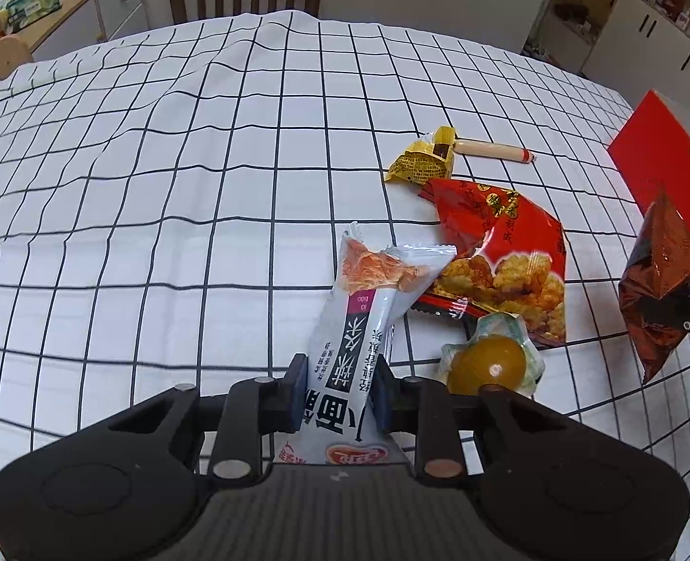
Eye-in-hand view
**Question:** distance camera the point at (93, 190)
Answer in inches.
**Answer:** 8.7

**Question:** What's the z-distance of the point at (475, 276) from the camera (inches)?
**Answer:** 6.9

**Question:** Could you estimate how far the point at (438, 488) is from the camera (inches)?
**Answer:** 2.2

